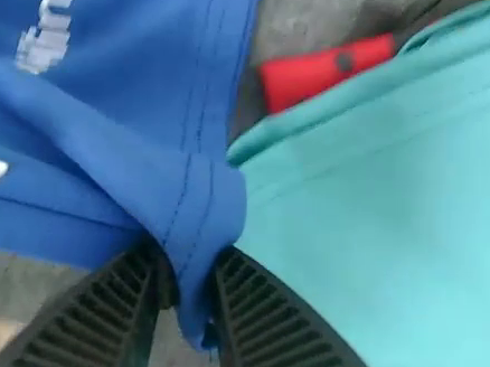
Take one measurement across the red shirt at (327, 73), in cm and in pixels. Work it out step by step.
Actual size ≈ 5.1 cm
Edge pixels: (263, 89), (383, 61)
Size in pixels = √((383 - 263)² + (89 - 61)²) = 123 px
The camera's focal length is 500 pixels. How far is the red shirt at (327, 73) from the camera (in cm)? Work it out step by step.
Distance = focal length · actual size / size in pixels = 500 · 5.1 / 123 = 20.7 cm
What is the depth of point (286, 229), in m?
0.186
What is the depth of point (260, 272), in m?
0.116
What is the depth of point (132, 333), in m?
0.097
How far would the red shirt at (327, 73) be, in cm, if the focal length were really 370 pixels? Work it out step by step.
Distance = focal length · actual size / size in pixels = 370 · 5.1 / 123 = 15.3 cm
